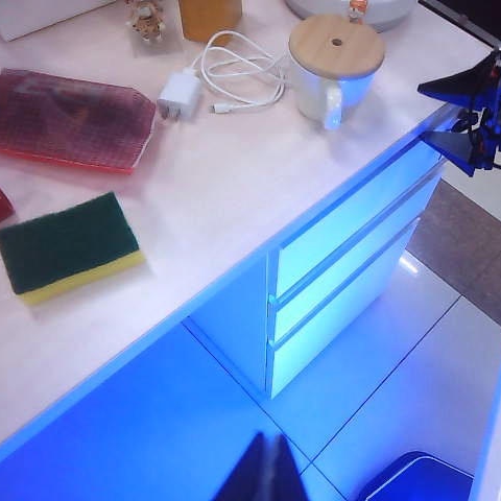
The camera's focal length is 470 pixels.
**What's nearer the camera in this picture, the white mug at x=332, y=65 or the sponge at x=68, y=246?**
the sponge

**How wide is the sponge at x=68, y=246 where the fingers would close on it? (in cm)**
6.9cm

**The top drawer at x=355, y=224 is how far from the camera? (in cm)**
66.5cm

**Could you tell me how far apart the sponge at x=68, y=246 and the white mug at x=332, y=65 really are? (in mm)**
309mm

